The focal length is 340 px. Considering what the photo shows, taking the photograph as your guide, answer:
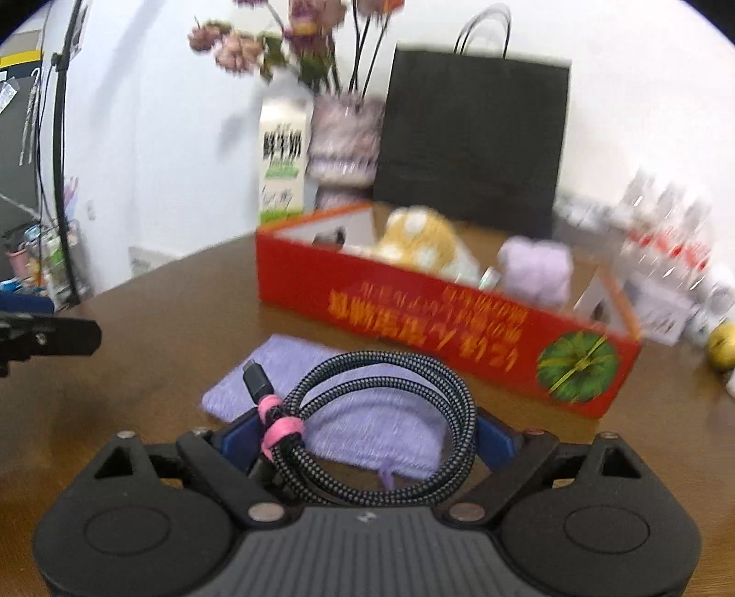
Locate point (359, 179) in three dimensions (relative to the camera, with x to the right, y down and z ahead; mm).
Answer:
(-13, -224, 470)

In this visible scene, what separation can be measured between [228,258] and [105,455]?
1.352ft

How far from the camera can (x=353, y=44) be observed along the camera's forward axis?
1.530 feet

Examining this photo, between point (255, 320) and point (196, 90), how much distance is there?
30.07 inches

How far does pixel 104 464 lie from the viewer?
0.201 feet

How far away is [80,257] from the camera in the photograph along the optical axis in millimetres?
1263

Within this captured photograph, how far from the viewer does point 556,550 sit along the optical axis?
4.1cm

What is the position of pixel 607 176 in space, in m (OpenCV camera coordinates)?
(0.379, -0.247, 0.401)

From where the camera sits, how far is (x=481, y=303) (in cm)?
21.7

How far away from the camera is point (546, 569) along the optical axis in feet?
0.12

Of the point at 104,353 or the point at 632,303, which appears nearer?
the point at 104,353

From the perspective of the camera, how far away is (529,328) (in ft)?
0.68

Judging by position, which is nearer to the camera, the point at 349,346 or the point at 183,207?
the point at 349,346

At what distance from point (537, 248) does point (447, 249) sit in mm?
77

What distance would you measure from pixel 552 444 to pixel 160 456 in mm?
104

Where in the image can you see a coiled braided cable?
[381,422]

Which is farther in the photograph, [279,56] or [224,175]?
[224,175]

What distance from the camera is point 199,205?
2.530ft
